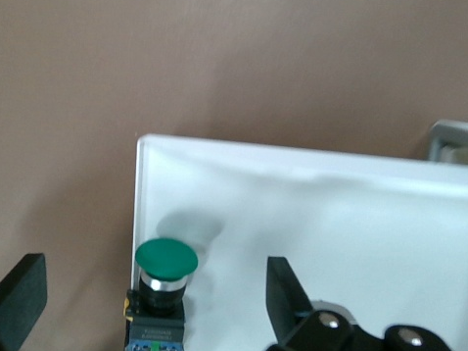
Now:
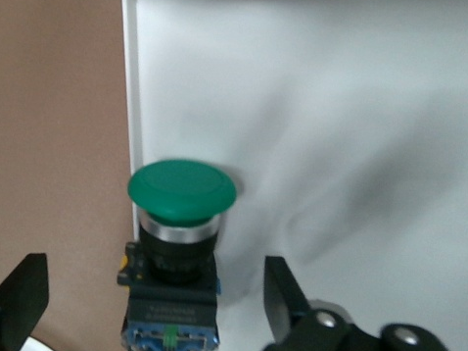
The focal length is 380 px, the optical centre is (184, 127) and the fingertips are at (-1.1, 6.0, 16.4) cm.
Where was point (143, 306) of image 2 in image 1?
[140, 329]
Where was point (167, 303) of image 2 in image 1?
[155, 327]
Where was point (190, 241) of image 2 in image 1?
[170, 290]
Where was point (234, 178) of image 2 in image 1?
[198, 254]
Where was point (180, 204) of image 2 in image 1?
[166, 266]
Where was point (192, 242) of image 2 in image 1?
[171, 291]
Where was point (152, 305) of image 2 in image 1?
[146, 329]
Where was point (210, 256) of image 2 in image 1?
[181, 300]
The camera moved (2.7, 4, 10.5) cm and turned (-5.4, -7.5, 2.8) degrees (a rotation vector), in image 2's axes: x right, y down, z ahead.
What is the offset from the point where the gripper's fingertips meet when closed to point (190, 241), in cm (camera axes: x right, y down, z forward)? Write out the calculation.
Match in image 1: (170, 290)
Lens distortion: small
Without the rotation = (170, 290) rotated by (5.4, 7.5, -2.8) degrees = (226, 249)
Shift in x = 226 − 190 = 36 px
Pixels from centre = 226 − 184 = 42 px
Depth = (focal length × move right − pixels from centre × move ahead) / shift = (380 × 2.7 − 42 × 10.5) / 36 = (1026 − 441) / 36 = 585 / 36 = 16.2 cm
Right of the camera = (x − centre x) × depth / focal length = (190 − 184) × 16.2 / 380 = 0.3 cm
Down from the camera = (y − centre y) × depth / focal length = (241 − 127) × 16.2 / 380 = 4.9 cm
Offset = (right, down, depth) − fingertips = (0.3, 4.9, 16.2) − (-1.1, 6.0, 16.4) = (1.4, -1.1, -0.2) cm
Is that point where the fingertips would close? maybe
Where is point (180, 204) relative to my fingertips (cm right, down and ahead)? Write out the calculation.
Match in image 1: (166, 266)
Lens distortion: small
Without the rotation = (166, 266) rotated by (5.4, 7.5, -2.8) degrees = (221, 226)
Shift in x = 221 − 180 = 41 px
Pixels from centre = 221 − 184 = 37 px
Depth = (focal length × move right − pixels from centre × move ahead) / shift = (380 × 2.7 − 37 × 10.5) / 41 = (1026 − 388.5) / 41 = 637.5 / 41 = 15.5 cm
Right of the camera = (x − centre x) × depth / focal length = (180 − 184) × 15.5 / 380 = -0.2 cm
Down from the camera = (y − centre y) × depth / focal length = (204 − 127) × 15.5 / 380 = 3.1 cm
Offset = (right, down, depth) − fingertips = (-0.2, 3.1, 15.5) − (-1.1, 6.0, 16.4) = (0.9, -2.9, -0.9) cm
Is that point where the fingertips would close? no
